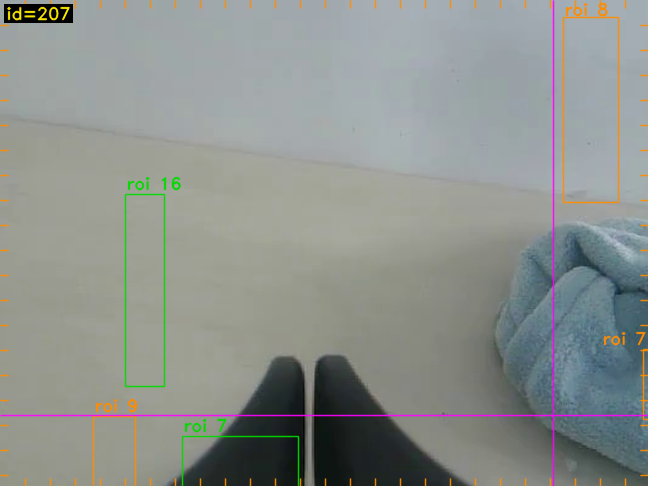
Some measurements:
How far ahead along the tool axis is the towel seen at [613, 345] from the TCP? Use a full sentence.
The along-axis distance from the fingertips to the towel seen at [613, 345] works out to 8.1 inches.
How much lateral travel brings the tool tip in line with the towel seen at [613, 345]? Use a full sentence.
The sideways correction needed to align the end effector with the towel seen at [613, 345] is 6.7 inches to the right.
